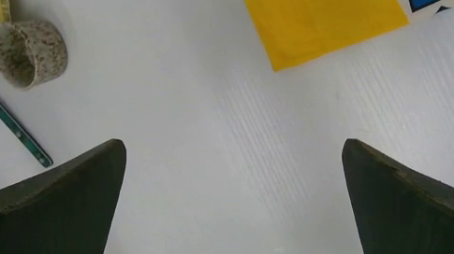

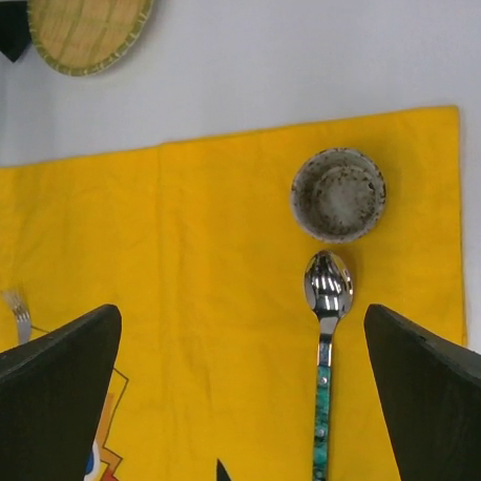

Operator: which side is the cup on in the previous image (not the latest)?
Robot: Left
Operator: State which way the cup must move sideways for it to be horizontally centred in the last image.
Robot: Left
